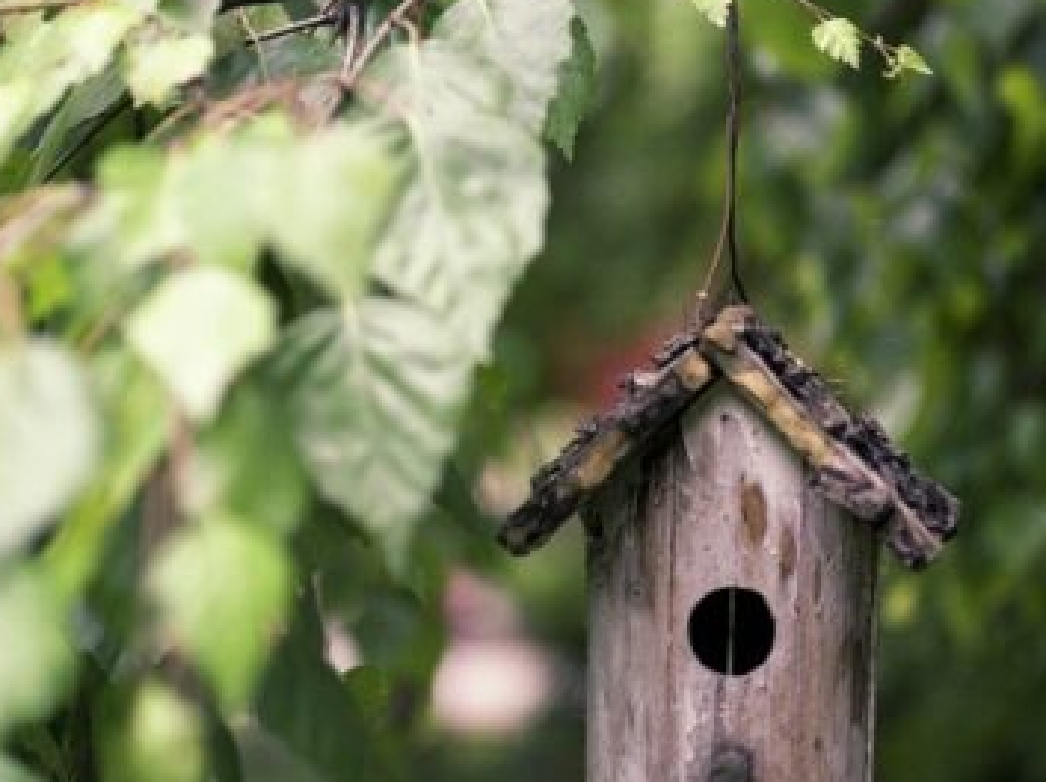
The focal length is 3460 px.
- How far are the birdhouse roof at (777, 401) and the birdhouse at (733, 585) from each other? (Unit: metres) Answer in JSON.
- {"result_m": 0.07}
